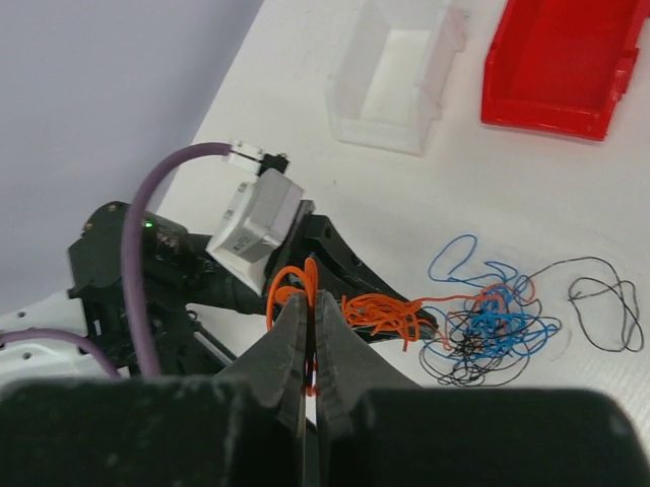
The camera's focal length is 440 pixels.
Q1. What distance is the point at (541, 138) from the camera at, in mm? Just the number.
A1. 469

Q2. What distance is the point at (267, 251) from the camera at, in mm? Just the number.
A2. 252

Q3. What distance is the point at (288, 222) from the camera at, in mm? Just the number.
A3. 247

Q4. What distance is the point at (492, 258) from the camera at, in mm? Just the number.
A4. 469

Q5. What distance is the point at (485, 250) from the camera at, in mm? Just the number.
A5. 473

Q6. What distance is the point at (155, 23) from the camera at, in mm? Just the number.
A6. 656

